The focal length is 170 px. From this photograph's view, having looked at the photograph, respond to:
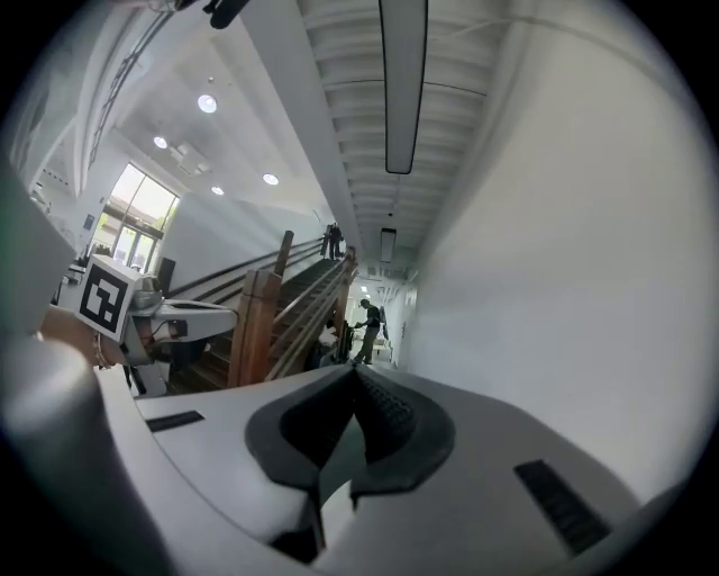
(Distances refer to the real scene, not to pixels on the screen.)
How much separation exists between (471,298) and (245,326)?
4.564 feet

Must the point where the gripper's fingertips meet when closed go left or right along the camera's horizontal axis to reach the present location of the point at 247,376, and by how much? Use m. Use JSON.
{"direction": "left", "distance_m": 0.575}

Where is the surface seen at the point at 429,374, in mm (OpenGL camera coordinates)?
(753, -927, -1554)

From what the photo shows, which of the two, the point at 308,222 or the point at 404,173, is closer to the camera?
the point at 404,173

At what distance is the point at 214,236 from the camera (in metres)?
1.778

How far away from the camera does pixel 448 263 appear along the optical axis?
1.528 metres

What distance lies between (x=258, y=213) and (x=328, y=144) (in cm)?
198.8

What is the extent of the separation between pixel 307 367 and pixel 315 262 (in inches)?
140.98

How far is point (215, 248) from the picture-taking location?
5.988 ft

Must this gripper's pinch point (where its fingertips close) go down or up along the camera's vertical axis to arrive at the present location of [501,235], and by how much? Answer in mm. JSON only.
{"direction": "up", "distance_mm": 306}

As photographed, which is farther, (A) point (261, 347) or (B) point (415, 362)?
(B) point (415, 362)

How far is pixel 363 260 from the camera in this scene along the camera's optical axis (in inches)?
159.11

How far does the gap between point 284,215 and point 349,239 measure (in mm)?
1643

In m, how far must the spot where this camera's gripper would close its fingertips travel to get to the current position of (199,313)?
0.181

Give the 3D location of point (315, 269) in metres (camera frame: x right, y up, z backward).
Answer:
(-1.121, 0.397, -4.493)

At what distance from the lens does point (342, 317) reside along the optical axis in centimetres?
284.2

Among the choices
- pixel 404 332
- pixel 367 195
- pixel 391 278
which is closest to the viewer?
pixel 367 195

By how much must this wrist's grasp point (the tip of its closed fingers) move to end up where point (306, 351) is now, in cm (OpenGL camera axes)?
(-59.7, -75.2, -180.0)

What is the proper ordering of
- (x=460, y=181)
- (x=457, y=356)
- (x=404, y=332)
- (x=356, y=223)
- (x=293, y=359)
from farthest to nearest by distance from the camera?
(x=404, y=332), (x=356, y=223), (x=293, y=359), (x=460, y=181), (x=457, y=356)

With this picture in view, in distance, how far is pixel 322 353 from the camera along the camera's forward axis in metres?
2.098

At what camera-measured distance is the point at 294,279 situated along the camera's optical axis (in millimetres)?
3832

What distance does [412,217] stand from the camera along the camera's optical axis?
7.468 ft

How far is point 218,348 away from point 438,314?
8.225ft

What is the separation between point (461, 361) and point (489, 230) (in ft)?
2.840

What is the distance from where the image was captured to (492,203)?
0.785 metres

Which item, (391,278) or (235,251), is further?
(391,278)

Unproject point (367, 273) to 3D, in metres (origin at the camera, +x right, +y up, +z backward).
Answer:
(0.284, 0.259, -4.273)
